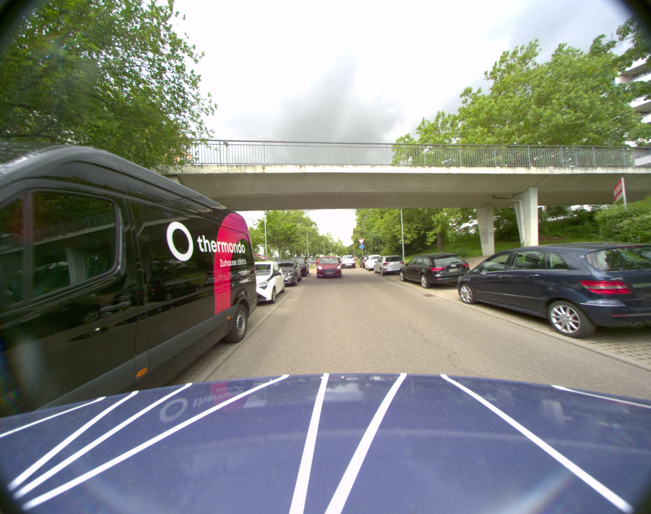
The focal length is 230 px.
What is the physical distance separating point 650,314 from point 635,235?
7.12 m

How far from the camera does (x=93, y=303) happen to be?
1.67 m

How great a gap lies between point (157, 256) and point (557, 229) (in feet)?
125

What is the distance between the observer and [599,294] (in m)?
3.48

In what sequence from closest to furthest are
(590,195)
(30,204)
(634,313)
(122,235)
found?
(30,204) < (122,235) < (634,313) < (590,195)

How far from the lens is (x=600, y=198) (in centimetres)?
1649

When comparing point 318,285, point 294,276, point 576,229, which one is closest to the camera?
point 294,276

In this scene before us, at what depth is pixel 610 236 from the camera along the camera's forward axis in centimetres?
856

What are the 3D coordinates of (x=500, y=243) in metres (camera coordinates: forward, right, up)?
(27.90, 21.18, 1.98)

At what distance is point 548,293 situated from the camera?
13.6 feet

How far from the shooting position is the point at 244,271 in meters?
4.72

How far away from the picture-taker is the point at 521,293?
4.72 m

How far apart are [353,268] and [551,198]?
17.6 m

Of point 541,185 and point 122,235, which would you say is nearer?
point 122,235

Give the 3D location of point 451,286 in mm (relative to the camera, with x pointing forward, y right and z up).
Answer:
(10665, 5799, -1242)

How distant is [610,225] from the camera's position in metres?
8.38

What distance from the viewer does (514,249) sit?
18.6m

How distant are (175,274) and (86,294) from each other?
0.88 m

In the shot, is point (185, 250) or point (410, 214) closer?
point (185, 250)

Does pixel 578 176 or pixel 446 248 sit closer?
pixel 578 176

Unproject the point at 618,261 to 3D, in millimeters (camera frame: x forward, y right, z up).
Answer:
(4187, 5346, -42)

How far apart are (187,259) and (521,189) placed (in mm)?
16835

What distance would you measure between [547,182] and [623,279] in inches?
504
